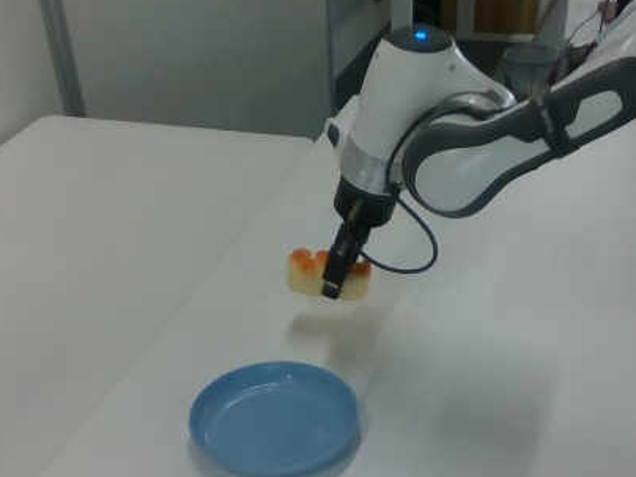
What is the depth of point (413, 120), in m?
1.033
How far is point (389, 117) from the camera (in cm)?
103.1
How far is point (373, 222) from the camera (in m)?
1.143
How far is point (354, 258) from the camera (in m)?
1.189
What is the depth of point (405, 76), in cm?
99.8
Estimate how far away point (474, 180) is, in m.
0.952
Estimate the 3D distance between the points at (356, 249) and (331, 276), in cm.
4.5
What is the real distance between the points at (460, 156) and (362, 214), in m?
0.209
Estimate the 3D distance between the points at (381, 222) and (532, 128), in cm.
27.1
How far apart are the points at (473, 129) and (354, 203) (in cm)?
21.7
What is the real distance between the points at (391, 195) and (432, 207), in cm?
14.7
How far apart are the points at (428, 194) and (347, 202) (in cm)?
17.7
